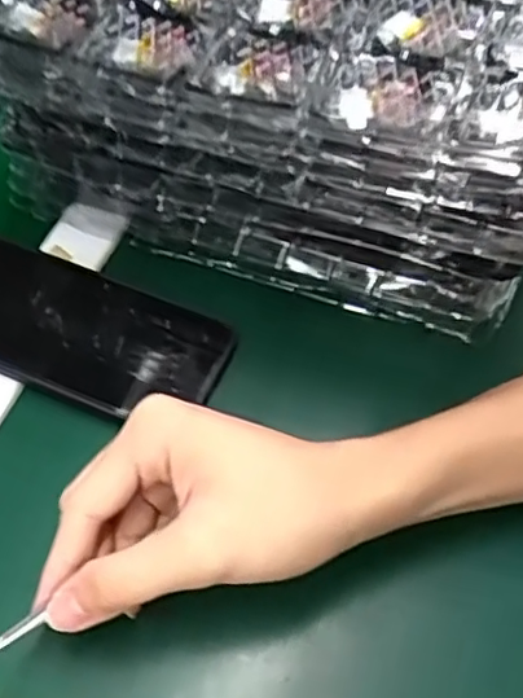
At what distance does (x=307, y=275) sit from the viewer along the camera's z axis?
0.402 m

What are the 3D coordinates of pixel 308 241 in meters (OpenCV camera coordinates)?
(0.021, -0.050, 0.380)

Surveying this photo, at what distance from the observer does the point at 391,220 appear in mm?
349

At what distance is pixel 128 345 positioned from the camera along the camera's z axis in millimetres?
504

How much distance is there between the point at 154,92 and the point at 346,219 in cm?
10.1

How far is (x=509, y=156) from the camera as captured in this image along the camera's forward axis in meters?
0.310

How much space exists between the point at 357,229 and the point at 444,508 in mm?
132

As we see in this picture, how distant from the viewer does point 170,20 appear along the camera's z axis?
0.370m

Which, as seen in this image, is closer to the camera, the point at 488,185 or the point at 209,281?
the point at 488,185

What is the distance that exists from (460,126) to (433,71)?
0.040m

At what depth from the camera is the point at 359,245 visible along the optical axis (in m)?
0.371

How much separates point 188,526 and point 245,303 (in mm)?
192

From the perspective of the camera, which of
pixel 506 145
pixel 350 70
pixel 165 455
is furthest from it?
pixel 350 70

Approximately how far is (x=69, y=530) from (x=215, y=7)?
0.827 ft

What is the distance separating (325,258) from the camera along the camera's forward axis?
0.388 m

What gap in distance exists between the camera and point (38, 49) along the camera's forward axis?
1.153 feet

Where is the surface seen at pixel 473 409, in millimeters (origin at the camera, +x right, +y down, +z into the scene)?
(87, 28, 326)

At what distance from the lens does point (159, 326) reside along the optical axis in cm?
48.0

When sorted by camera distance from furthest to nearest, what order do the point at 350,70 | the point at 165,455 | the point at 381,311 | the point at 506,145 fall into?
the point at 381,311
the point at 350,70
the point at 506,145
the point at 165,455

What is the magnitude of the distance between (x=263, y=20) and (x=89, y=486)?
22.8 cm

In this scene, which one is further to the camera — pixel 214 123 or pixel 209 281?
pixel 209 281

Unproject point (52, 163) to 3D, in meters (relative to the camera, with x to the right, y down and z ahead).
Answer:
(-0.114, -0.097, 0.405)
